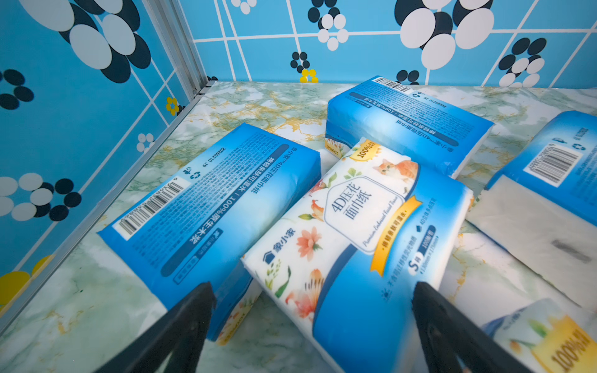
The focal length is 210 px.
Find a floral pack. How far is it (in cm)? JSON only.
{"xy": [363, 238], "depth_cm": 11.7}
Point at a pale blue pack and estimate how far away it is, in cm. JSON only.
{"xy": [185, 233], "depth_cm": 12.4}
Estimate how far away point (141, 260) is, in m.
0.12
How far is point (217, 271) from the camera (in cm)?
11.2
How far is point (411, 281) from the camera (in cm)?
10.2
